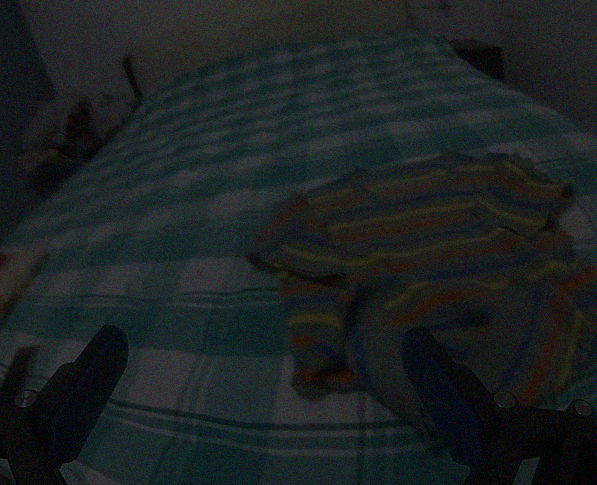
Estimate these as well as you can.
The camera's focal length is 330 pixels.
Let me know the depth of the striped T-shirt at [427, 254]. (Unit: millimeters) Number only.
362
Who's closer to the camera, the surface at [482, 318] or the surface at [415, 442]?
surface at [415, 442]
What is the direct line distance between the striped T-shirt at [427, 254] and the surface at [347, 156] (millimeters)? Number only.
298
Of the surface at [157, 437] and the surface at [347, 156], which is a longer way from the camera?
surface at [347, 156]
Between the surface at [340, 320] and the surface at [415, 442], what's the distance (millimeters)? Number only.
135
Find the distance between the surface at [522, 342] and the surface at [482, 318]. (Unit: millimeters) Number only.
49
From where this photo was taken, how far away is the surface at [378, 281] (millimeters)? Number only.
352
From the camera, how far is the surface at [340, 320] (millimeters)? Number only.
305
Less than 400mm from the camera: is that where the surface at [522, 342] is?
yes
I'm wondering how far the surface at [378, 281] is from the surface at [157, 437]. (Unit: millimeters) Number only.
280
